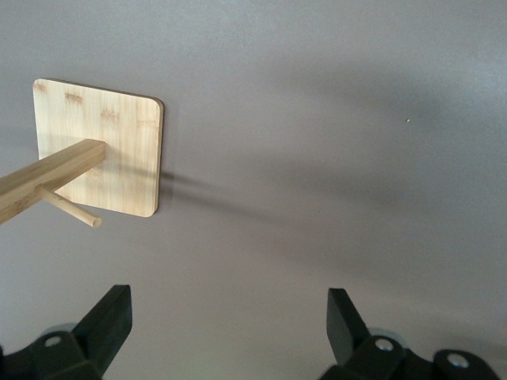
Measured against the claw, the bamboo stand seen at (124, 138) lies left.
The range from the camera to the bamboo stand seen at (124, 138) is 41 cm.
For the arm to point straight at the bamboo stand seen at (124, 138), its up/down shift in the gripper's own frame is 9 cm up.
